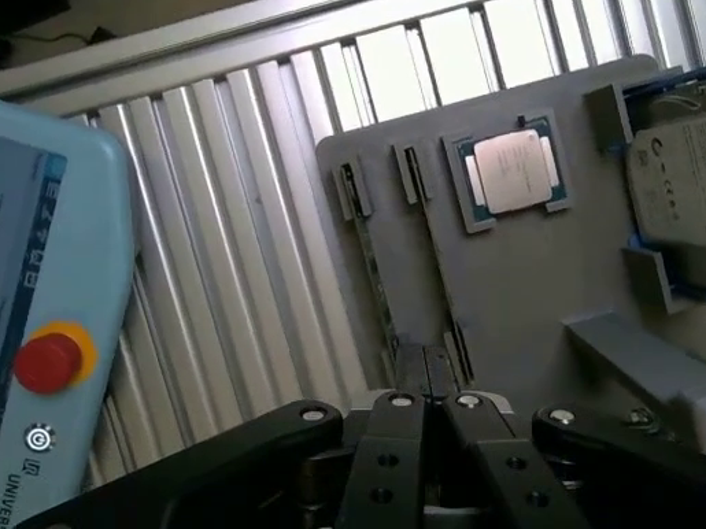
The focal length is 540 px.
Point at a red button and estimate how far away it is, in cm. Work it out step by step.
Location: (47, 363)
Edges: (27, 342), (68, 383)
Apparent size = sqrt((68 - 27)**2 + (383 - 342)**2) = 58 px
Actual size ~ 2.9 cm
Distance from the camera = focal length * actual size / apparent size = 540 * 2.9 / 58 = 27.0 cm
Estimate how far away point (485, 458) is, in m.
0.085
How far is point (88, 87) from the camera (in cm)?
32.3
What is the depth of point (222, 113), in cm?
32.7
